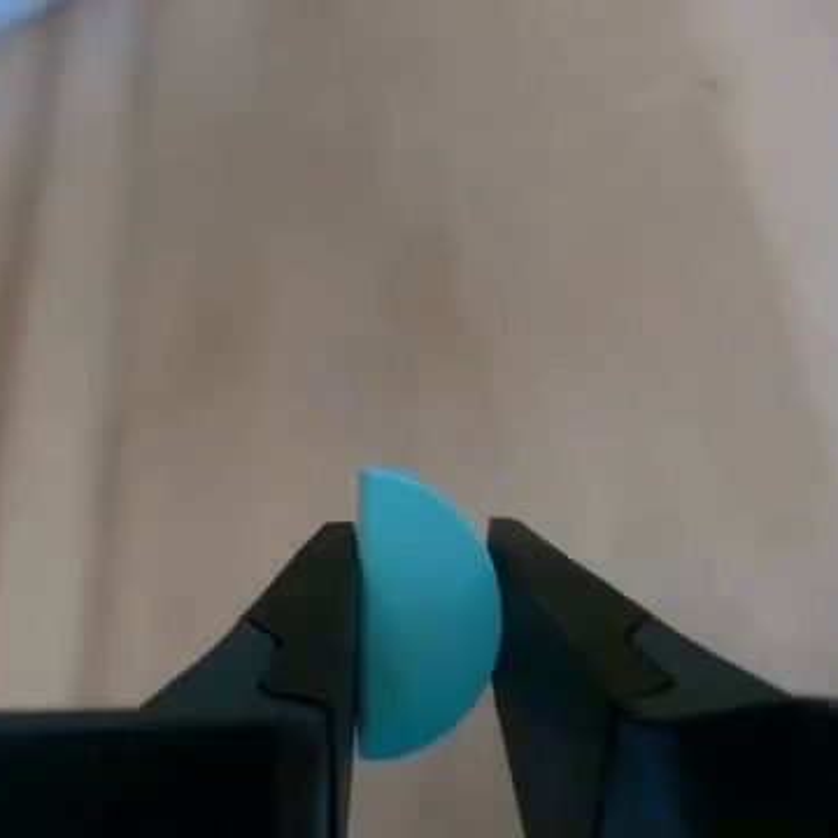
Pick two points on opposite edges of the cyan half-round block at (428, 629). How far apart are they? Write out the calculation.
Real size ≈ 3.1 cm
Endpoints: (427, 484), (430, 743)
Apparent size = sqrt((430 - 427)^2 + (743 - 484)^2) = 259 px
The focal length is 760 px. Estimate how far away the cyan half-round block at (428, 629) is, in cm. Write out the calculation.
Distance = focal length * real size / apparent size = 760 * 3.1 / 259 = 9.1 cm
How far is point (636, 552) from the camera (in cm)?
16.6
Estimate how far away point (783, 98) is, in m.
0.192
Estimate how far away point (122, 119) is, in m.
0.299
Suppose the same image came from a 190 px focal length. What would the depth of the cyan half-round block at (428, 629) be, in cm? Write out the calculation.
Distance = focal length * real size / apparent size = 190 * 3.1 / 259 = 2.3 cm
